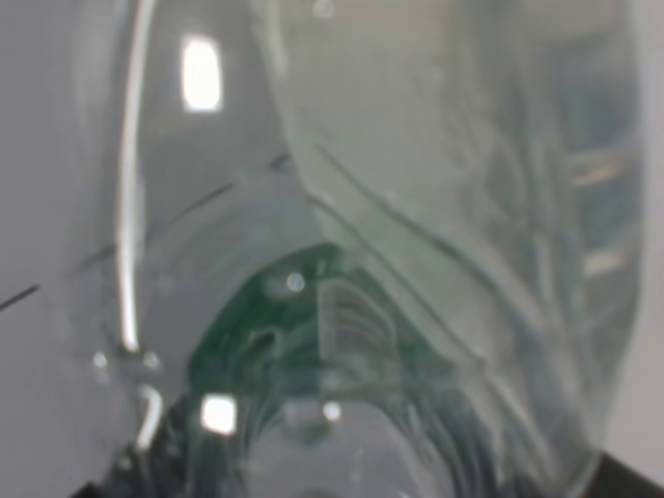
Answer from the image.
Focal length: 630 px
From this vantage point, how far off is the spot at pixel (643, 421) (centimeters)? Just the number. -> 37
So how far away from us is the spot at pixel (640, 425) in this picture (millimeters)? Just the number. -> 366
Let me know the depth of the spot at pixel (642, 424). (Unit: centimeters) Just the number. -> 37
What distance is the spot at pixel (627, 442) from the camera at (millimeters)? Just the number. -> 369
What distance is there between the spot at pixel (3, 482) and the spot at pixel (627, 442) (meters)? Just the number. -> 0.34
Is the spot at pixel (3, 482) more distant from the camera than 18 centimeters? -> Yes.
